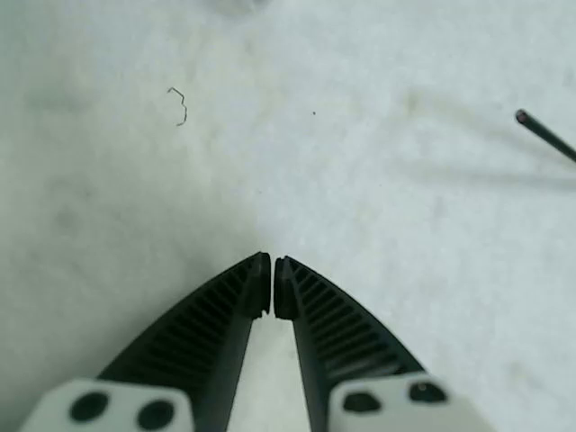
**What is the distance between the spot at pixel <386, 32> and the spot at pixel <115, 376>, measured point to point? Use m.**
0.143

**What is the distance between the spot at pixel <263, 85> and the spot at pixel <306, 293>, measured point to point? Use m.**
0.078

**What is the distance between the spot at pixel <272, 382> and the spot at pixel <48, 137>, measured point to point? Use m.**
0.111

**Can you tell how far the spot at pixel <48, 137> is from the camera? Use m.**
0.137

